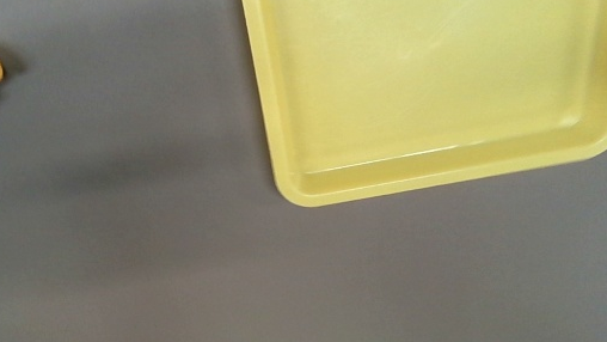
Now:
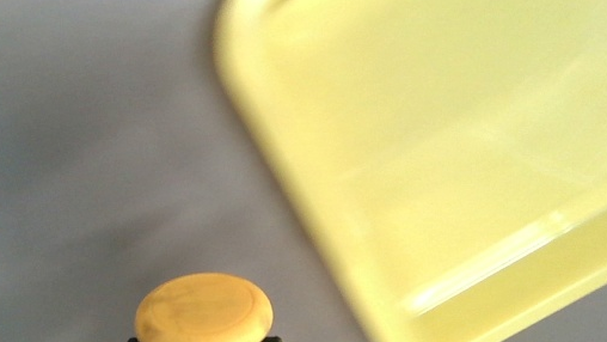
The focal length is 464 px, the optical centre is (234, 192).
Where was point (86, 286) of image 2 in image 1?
[123, 70]
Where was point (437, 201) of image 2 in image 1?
[335, 98]
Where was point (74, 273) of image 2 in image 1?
[119, 59]
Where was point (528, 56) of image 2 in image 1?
[406, 26]
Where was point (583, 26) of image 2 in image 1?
[441, 19]
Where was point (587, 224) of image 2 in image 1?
[426, 153]
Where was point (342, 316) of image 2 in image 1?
[260, 153]
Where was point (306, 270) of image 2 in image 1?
[246, 112]
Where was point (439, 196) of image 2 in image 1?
[336, 95]
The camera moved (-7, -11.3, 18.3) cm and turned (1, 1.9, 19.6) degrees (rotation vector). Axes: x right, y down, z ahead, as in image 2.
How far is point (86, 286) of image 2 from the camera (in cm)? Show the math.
Same point in image 1: (123, 70)
Lens distortion: small
With the camera's turn undone = (123, 70) rotated by (-1, -1.9, -19.6) degrees = (74, 124)
Disparity in y = 124 − 286 = -162 px
Pixels from centre = 124 − 192 = -68 px
Depth = (focal length × move down − pixels from centre × move ahead) / disparity = (464 × (-11.3) − (-68) × 18.3) / (-162) = (-5243.2 − (-1244.4)) / (-162) = -3998.8 / (-162) = 24.7 cm
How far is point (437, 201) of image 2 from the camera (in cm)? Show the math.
Same point in image 1: (335, 98)
Lens distortion: small
With the camera's turn undone = (335, 98) rotated by (-1, -1.9, -19.6) degrees = (283, 81)
Disparity in x = 283 − 437 = -154 px
Pixels from centre = 283 − 234 = 49 px
Depth = (focal length × move right − pixels from centre × move ahead) / disparity = (464 × (-7) − 49 × 18.3) / (-154) = (-3248 − 896.7) / (-154) = -4144.7 / (-154) = 26.9 cm
